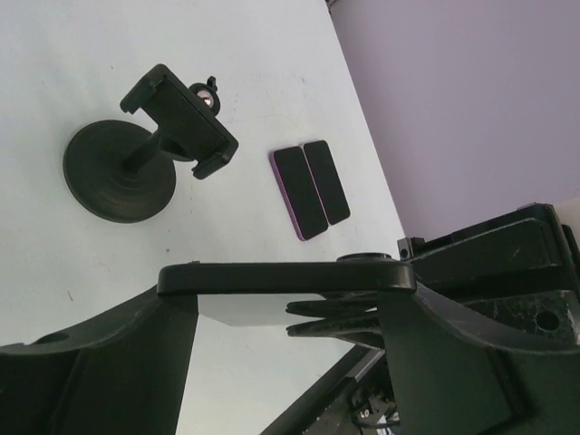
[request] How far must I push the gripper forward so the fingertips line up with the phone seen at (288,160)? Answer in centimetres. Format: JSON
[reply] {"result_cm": 34.6}
